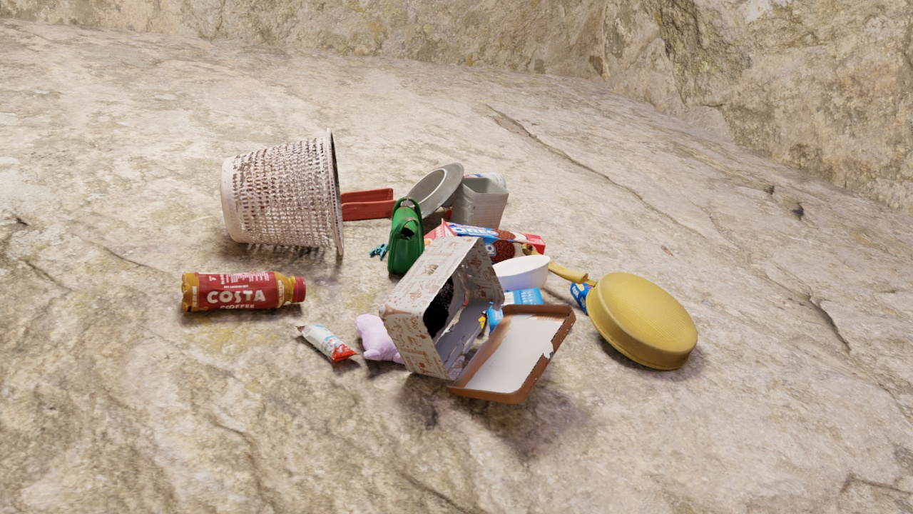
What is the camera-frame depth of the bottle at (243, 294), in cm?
97.8
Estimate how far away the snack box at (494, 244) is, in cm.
130.1
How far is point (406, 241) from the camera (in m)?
1.16
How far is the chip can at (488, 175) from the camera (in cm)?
152.7
